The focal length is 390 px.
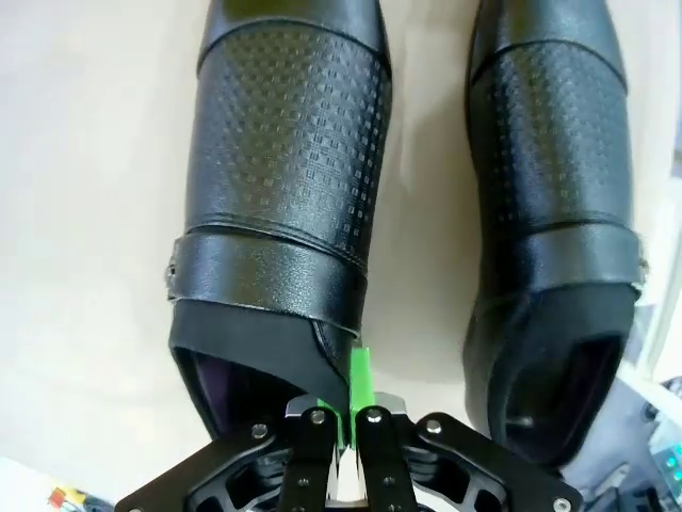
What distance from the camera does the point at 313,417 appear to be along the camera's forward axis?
0.335 feet

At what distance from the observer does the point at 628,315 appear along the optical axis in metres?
0.12

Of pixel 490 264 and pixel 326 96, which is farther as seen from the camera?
pixel 490 264

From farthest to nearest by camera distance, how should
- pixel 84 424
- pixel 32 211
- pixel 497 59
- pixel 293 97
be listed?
pixel 84 424 > pixel 32 211 > pixel 497 59 > pixel 293 97

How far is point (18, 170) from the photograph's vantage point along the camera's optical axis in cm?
19.5

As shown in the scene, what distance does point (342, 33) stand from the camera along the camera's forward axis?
0.11 metres

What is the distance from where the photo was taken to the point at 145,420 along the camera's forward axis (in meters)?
0.29

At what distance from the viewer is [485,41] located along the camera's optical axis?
13.7cm

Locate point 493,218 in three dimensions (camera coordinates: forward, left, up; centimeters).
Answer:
(14.7, -6.2, 1.9)

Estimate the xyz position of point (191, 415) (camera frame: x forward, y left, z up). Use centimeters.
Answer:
(28.3, 12.2, -12.3)

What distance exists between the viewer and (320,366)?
10.9 cm

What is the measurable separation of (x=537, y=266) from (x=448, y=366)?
0.14 metres

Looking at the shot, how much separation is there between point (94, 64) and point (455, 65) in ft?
0.64

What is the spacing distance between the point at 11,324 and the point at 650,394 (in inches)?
37.53

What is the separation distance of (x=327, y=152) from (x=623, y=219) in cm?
11.8

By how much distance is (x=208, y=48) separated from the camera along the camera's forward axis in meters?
0.12

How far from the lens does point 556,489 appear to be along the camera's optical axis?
0.07 meters

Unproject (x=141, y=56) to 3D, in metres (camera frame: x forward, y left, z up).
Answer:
(0.164, 0.105, 0.110)

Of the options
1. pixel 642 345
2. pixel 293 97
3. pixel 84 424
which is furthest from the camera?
pixel 642 345

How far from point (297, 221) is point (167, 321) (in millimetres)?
174

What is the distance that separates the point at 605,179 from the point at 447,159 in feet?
0.27

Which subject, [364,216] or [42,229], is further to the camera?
[42,229]

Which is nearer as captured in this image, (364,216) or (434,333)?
(364,216)
